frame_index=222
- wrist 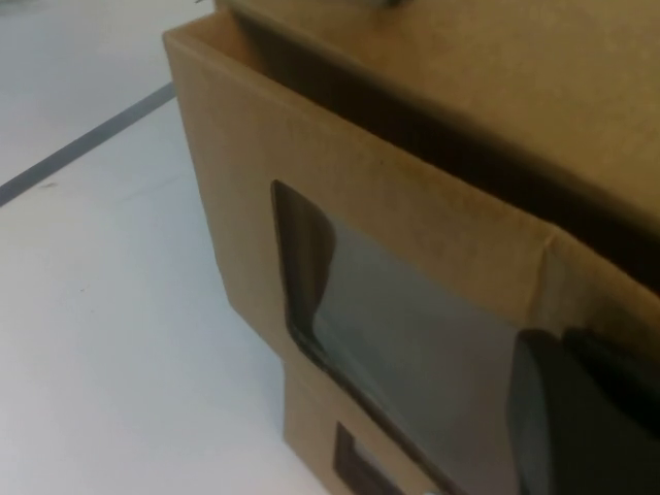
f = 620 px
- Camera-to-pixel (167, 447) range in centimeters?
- 40.6 cm.
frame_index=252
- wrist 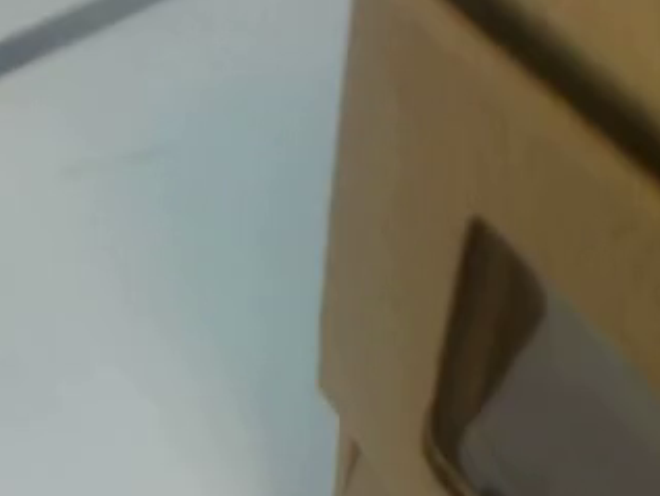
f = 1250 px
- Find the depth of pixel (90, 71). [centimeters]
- 73.9 cm.
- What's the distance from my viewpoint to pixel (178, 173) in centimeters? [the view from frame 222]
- 62.2 cm.
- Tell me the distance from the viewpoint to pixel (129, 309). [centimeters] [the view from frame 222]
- 49.6 cm.
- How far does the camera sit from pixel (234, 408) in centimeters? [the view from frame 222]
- 42.2 cm.
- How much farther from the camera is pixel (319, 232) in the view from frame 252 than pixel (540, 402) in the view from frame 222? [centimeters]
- 54.6 cm.
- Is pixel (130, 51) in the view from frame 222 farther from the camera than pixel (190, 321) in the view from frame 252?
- Yes.
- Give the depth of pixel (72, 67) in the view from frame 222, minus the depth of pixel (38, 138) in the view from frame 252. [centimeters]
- 10.8 cm.
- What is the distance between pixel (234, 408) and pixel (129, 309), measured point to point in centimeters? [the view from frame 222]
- 13.4 cm.
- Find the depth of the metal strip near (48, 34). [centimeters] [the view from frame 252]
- 75.7 cm.
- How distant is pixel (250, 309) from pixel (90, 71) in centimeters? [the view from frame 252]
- 21.9 cm.
